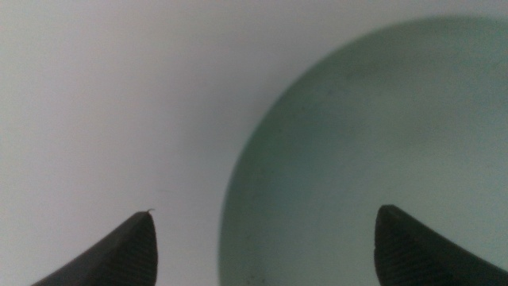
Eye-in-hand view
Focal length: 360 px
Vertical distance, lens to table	16.6 centimeters
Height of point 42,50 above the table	0.0 centimeters
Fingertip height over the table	4.6 centimeters
